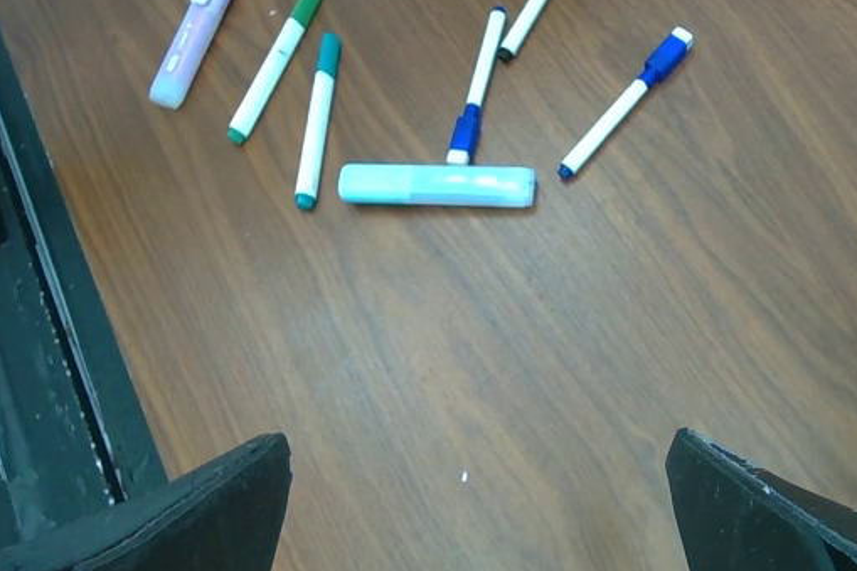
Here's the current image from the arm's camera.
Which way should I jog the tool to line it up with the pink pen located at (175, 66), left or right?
left
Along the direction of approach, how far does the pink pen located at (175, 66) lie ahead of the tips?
about 36.6cm
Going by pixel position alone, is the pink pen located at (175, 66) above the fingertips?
yes
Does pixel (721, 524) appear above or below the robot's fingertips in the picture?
below
